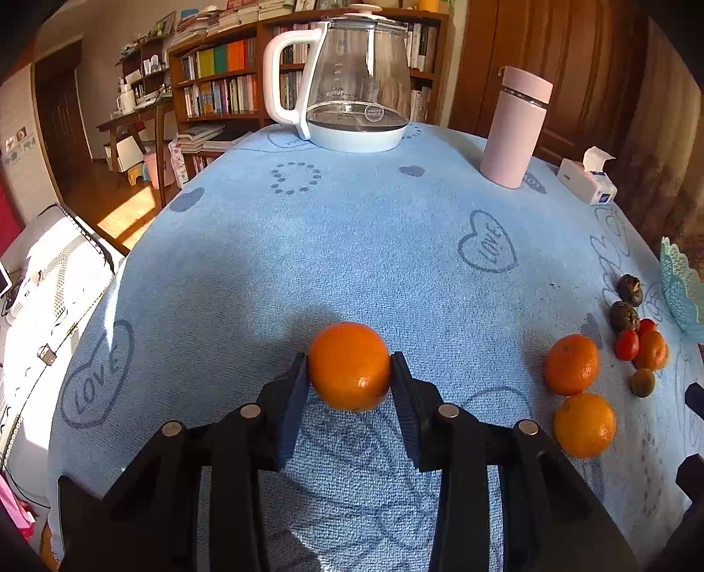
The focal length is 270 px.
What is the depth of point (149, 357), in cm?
11.9
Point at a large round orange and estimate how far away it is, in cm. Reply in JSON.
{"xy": [348, 356], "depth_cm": 10.5}
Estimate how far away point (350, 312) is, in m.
0.16
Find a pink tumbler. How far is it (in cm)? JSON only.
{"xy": [522, 106], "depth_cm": 21.2}
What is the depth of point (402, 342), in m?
0.15
